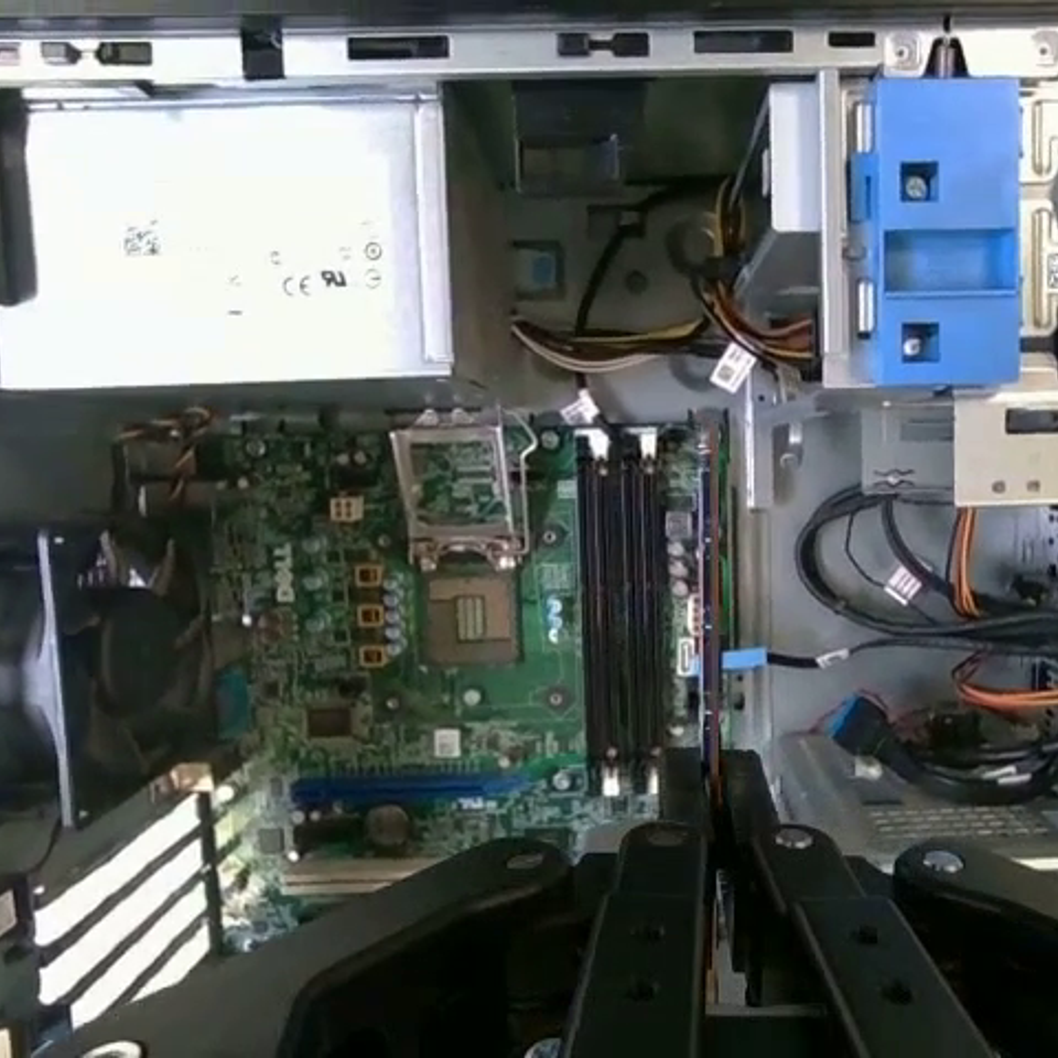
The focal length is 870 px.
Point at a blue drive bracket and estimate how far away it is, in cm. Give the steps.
Position in the image: (935, 186)
Edge pixels: (934, 80), (934, 386)
Span in the image = 386 − 80 = 306 px
True span ≈ 8.2 cm
Depth = focal length × true span ÷ span in the image = 870 × 8.2 ÷ 306 = 23.3 cm
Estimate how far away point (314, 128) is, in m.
0.241
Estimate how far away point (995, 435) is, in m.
0.250
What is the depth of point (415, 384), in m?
0.273
